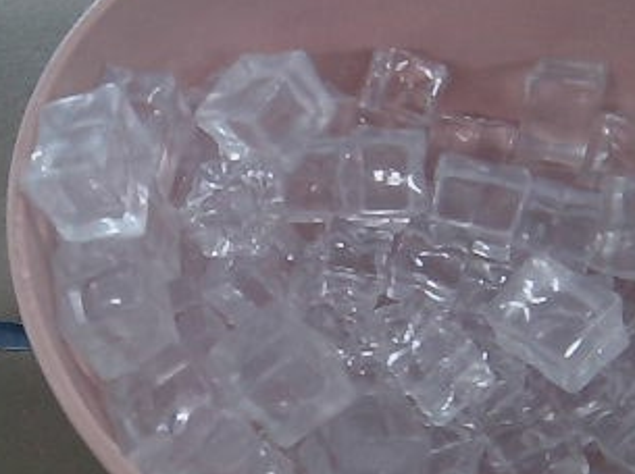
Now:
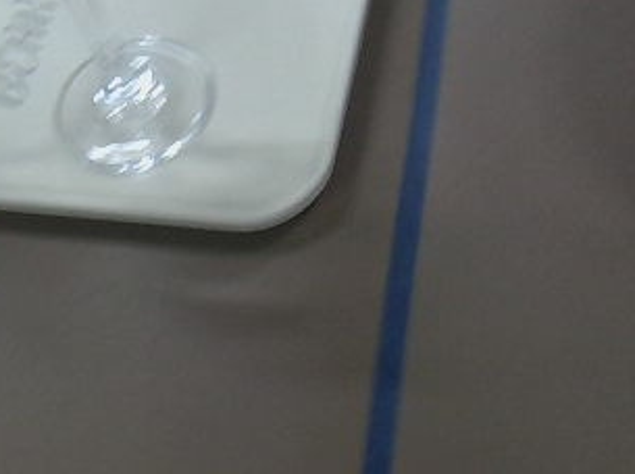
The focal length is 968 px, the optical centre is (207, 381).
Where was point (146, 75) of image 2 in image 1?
out of view
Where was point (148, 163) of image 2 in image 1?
out of view
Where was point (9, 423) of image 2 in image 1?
out of view
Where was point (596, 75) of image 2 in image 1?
out of view
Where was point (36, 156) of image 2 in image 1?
out of view
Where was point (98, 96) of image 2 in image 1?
out of view
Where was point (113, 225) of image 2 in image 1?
out of view
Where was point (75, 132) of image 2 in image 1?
out of view
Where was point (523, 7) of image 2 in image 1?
out of view
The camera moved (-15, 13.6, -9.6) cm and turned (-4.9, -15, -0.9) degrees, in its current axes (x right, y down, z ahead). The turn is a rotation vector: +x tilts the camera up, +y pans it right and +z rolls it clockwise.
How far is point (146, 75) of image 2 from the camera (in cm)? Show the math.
In image 1: out of view, so can't triangulate
Depth ≈ 41.6 cm
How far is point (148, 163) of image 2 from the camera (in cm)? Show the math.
In image 1: out of view, so can't triangulate
Depth ≈ 40.5 cm
